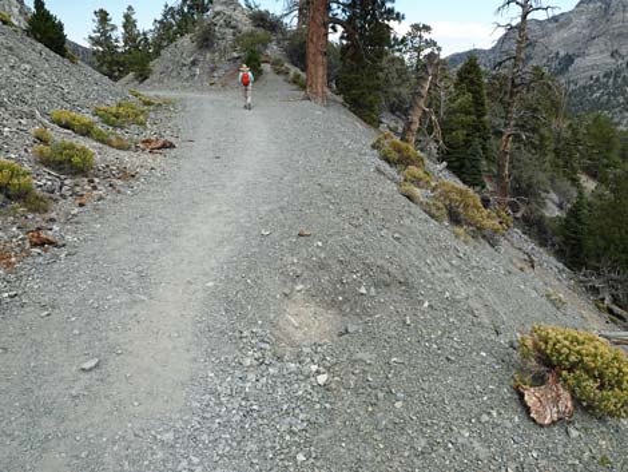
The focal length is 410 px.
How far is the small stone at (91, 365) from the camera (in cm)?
451.6
